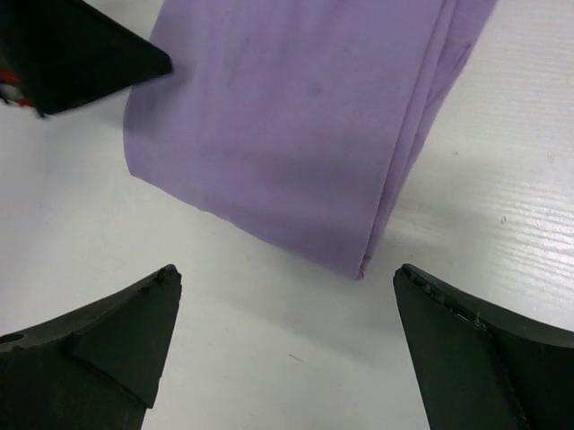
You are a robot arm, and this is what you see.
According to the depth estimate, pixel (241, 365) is 27.8 cm from the camera.
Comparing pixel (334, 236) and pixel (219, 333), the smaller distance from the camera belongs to pixel (334, 236).
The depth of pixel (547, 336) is 7.2 cm.
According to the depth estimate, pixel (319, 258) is 24.7 cm from the camera.
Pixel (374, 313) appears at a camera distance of 23.3 cm.
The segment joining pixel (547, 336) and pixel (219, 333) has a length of 25.1 cm.
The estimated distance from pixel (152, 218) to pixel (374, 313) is 20.7 cm.
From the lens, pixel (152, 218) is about 31.6 cm away.
